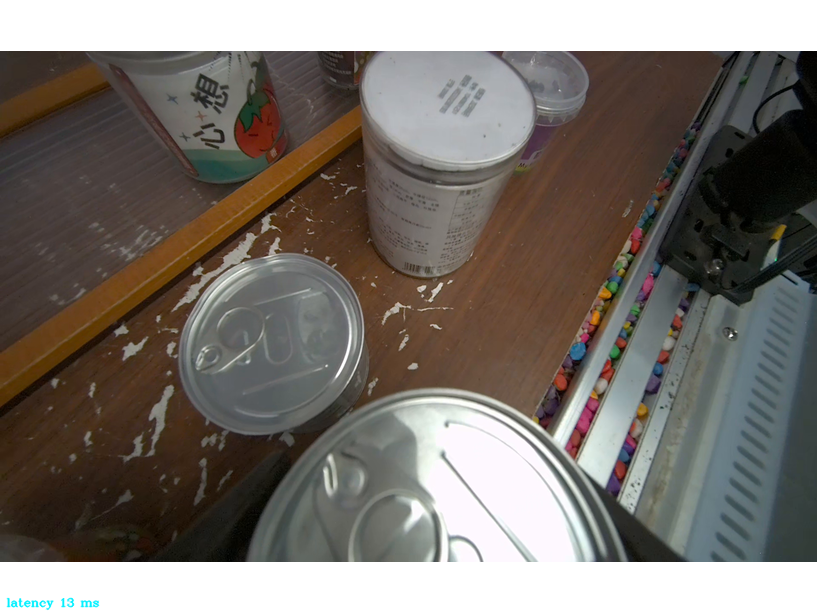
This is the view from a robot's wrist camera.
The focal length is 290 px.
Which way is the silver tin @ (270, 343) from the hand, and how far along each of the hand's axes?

6.1 cm to the left; 1.8 cm up; 4.1 cm forward.

